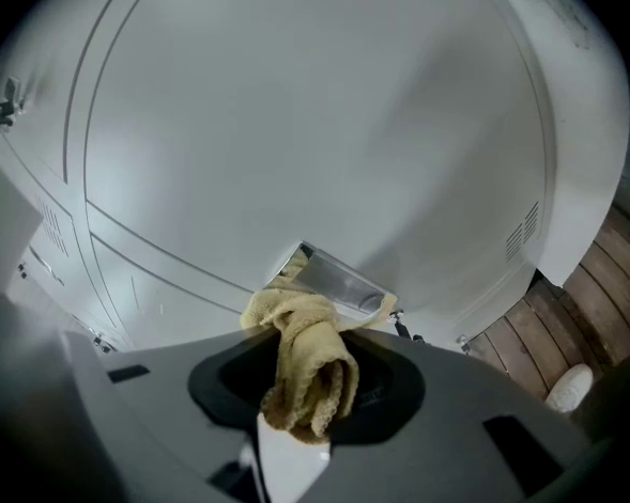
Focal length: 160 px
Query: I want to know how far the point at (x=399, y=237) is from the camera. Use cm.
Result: About 9.0 cm.
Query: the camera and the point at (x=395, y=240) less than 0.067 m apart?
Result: No
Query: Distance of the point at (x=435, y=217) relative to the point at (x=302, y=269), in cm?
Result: approx 8.7 cm
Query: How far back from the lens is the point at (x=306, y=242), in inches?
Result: I'd estimate 3.4 in.
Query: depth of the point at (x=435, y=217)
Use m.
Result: About 0.083 m.
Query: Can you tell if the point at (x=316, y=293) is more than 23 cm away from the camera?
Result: No
